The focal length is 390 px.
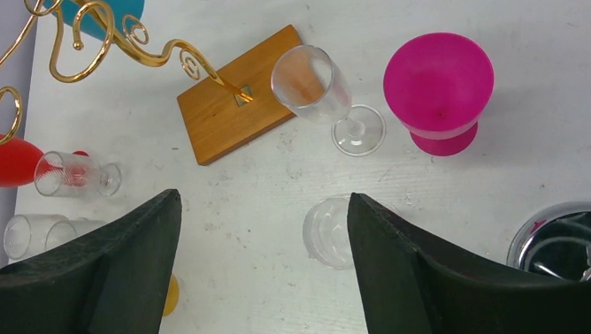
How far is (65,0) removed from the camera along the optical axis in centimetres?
29.1

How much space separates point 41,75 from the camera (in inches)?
29.64

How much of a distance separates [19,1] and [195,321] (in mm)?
755

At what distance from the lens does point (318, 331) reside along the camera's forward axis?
48.7 centimetres

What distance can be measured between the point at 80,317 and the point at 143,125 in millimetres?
613

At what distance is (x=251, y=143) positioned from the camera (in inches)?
21.77

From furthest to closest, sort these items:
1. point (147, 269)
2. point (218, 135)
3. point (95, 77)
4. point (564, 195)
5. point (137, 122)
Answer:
point (95, 77) → point (137, 122) → point (218, 135) → point (564, 195) → point (147, 269)

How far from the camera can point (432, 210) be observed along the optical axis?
45.7cm

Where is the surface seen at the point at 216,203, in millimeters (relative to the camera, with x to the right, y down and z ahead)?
(-117, 54, 563)

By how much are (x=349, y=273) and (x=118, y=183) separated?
41.0 cm

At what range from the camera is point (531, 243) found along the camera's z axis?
407 mm

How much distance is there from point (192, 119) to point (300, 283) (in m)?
0.283

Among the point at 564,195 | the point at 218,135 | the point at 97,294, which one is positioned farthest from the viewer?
the point at 218,135

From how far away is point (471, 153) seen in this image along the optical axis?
0.449 m

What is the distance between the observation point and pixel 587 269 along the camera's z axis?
387 mm

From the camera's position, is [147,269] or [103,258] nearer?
[103,258]

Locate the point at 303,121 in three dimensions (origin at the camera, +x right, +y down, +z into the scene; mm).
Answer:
(11, -63, 528)

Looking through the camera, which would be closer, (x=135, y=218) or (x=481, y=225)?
(x=135, y=218)

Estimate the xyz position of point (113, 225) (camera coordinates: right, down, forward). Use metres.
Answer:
(-0.049, 0.016, 0.100)

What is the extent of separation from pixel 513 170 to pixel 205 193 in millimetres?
399

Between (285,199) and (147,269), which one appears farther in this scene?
(285,199)

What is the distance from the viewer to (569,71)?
42.4cm

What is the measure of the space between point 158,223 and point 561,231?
0.419 m
